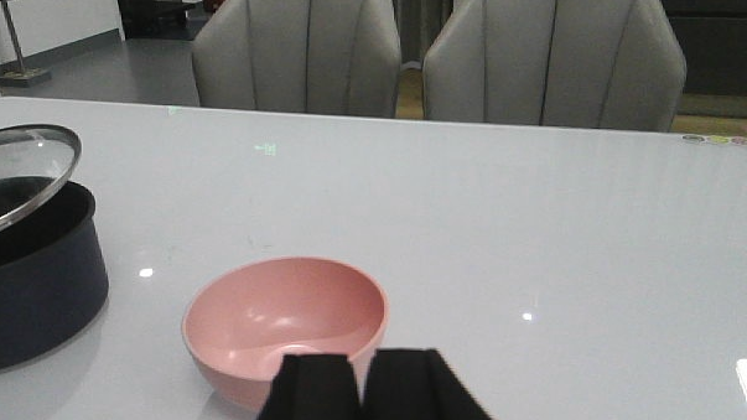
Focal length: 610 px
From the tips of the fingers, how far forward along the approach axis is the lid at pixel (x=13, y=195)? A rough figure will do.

0.34m

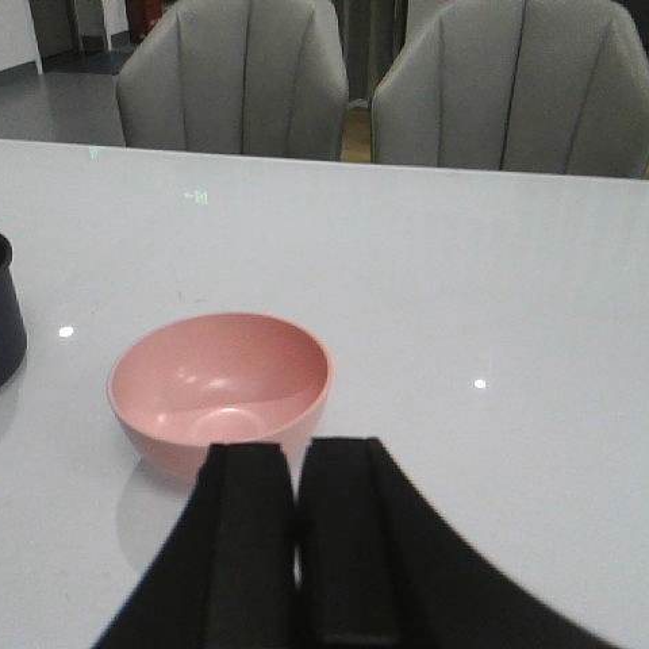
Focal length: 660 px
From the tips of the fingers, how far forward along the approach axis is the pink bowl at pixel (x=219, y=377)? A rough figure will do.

0.31m

